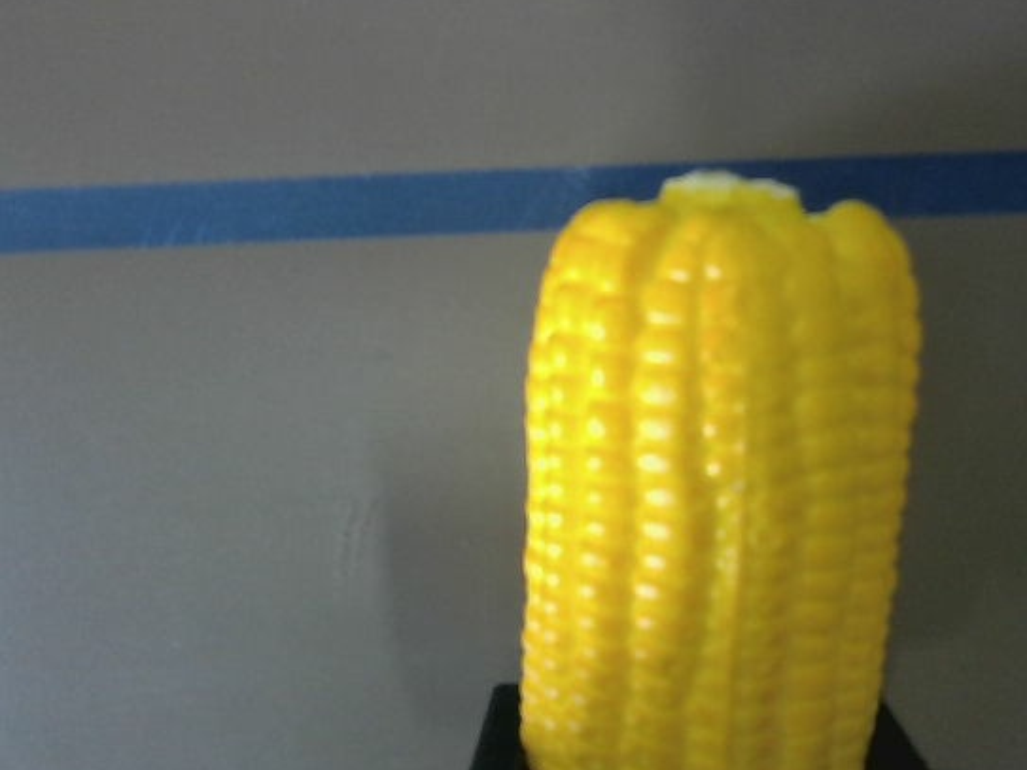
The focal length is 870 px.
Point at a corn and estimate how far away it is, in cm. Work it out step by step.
Position in the image: (721, 388)
Opposite edges: (528, 518), (899, 524)
Size in pixels = √((899 − 528)² + (524 − 518)²) = 371 px
Real size ≈ 4.4 cm
Depth = focal length × real size / size in pixels = 870 × 4.4 / 371 = 10.3 cm
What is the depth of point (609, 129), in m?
0.137
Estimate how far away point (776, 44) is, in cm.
13.5
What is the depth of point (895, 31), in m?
0.135
